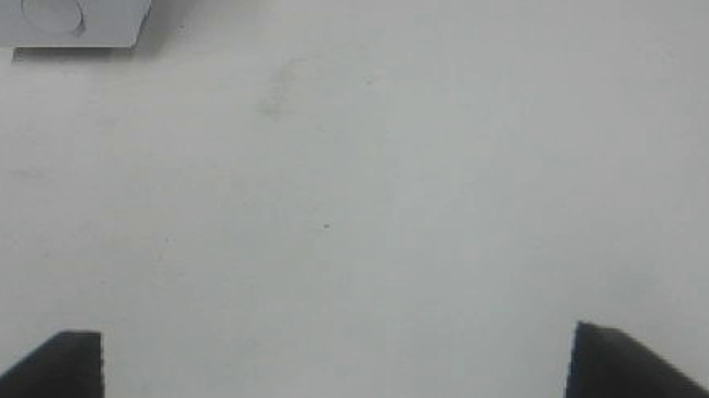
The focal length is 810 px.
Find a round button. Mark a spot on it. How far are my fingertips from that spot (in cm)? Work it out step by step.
Where the fingertips would meet: at (336, 386), depth ≈ 12.0 cm
Round button: at (51, 12), depth ≈ 49.4 cm
Ahead = object depth − fingertip depth = 49.4 − 12.0 = 37.4 cm
Right of the fingertips ≈ -17.2 cm
Down from the fingertips ≈ -13.1 cm
Straight-line distance = √(ahead² + right² + down²) = √(37.4² + (-17.2)² + (-13.1)²) = 43.2 cm
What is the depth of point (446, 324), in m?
0.403
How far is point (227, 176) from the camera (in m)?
0.467
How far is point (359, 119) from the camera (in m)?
0.496
